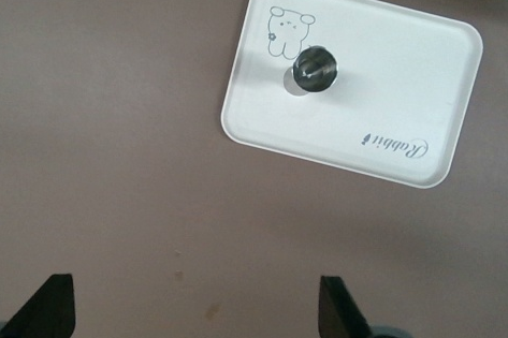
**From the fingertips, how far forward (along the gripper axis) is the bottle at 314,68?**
27.9 cm

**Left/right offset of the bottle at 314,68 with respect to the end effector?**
10.5 cm right

